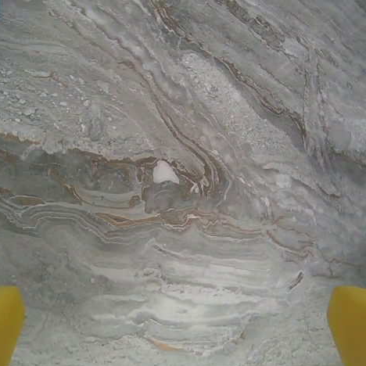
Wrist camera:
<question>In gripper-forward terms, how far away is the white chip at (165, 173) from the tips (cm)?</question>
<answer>~13.7 cm</answer>
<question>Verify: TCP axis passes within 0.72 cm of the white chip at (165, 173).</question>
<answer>No</answer>
